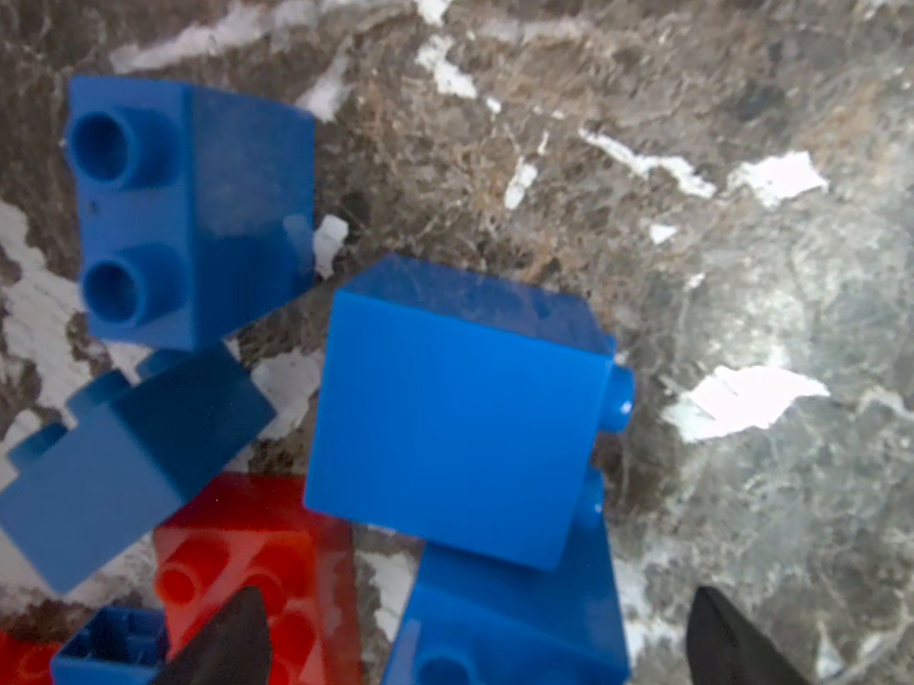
If the blue brick at (x=110, y=475) rolls and bumps the blue lego at (x=473, y=382), does the blue lego at (x=473, y=382) get pushed left or right as the camera sees it? right
If a laser dot intended for the blue brick at (x=110, y=475) fell on the blue lego at (x=473, y=382), would the dot be off to the right or left of where it should be? right
